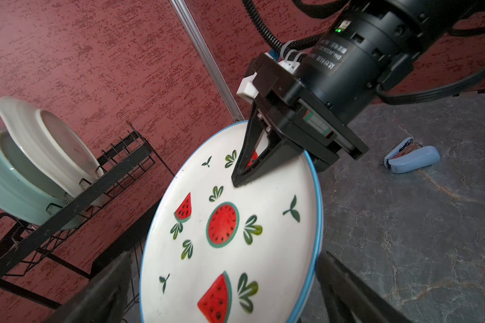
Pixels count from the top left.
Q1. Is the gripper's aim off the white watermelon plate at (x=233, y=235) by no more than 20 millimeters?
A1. no

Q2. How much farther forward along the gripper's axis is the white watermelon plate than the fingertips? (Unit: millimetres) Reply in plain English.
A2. 54 millimeters ahead.

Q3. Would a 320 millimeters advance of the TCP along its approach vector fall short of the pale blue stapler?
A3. no

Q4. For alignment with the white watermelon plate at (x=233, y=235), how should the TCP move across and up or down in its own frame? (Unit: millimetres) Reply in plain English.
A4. Shift 10 millimeters right and 42 millimeters down.

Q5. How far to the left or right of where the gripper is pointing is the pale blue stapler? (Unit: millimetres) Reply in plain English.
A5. It's 294 millimeters right.

